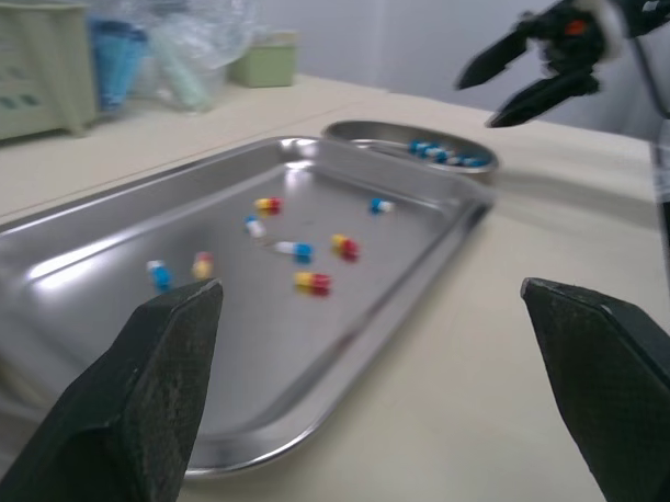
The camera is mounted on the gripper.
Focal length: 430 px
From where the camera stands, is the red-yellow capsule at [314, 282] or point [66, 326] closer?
Point [66, 326] is nearer.
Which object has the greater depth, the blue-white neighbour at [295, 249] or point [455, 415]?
It would be the blue-white neighbour at [295, 249].
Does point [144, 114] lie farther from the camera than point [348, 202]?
Yes
